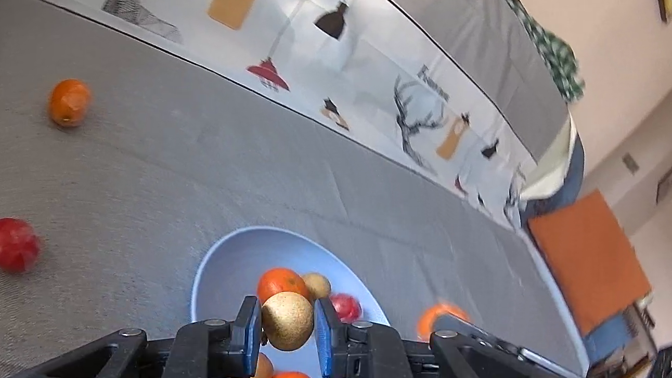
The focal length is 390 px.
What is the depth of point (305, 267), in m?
0.338
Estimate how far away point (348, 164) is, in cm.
56.7
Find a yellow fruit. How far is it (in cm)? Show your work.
Location: (287, 313)
Endpoints: (287, 291), (287, 351)
Span in the image = 351 - 291 = 60 px
True span ≈ 2.2 cm
Distance = focal length * true span / span in the image = 390 * 2.2 / 60 = 14.3 cm
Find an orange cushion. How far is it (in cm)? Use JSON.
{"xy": [588, 252], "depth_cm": 118.5}
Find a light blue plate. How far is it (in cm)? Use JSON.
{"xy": [232, 266], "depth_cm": 28.2}
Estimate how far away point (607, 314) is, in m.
1.032
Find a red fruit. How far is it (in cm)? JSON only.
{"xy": [13, 245], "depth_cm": 16.6}
